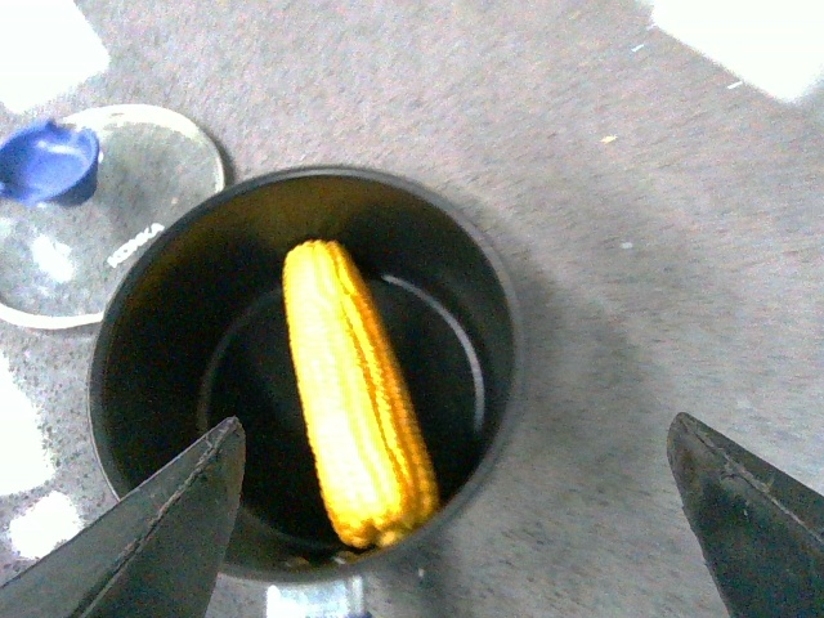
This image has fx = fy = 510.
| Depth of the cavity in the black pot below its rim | 8.2 cm |
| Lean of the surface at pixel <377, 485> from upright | 88° |
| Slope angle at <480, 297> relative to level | 90° |
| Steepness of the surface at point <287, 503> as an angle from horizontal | 1° |
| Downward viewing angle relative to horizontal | 64° |
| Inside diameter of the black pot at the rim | 16.4 cm |
